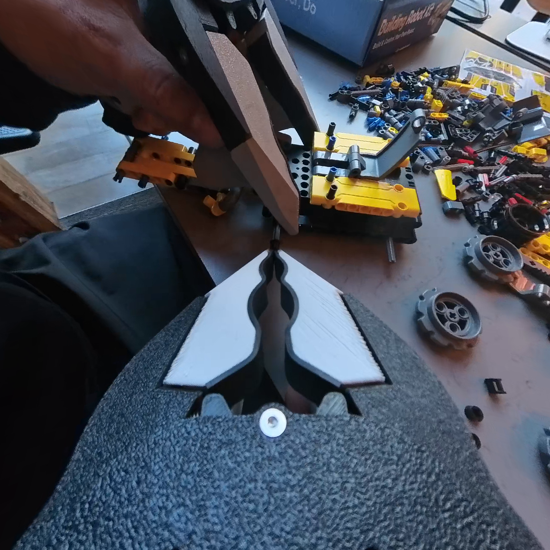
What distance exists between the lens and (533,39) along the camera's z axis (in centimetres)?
39.6

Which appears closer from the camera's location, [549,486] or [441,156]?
[549,486]

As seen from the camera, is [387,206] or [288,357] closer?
[288,357]

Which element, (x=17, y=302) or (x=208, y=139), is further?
(x=17, y=302)

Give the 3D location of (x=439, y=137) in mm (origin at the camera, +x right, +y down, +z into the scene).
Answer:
(169, -141, 237)

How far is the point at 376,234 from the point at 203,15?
150mm

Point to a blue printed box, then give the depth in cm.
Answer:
[372, 27], 25.5 cm

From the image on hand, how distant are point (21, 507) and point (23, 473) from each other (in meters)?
0.014

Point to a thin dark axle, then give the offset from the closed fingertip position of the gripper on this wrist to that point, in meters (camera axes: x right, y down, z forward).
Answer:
[276, 235], offset (0.002, -0.015, 0.016)

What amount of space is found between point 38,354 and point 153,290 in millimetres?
98

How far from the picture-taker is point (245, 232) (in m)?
0.173

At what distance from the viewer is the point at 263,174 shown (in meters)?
0.122

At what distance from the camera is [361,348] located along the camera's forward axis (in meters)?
0.074

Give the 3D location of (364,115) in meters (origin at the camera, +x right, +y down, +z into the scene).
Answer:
(0.099, -0.176, 0.256)

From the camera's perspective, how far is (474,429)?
4.97 inches

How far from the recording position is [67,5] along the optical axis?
0.096m

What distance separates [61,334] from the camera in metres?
0.177

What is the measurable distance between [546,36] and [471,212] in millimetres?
520

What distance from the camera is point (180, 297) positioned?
0.240 meters
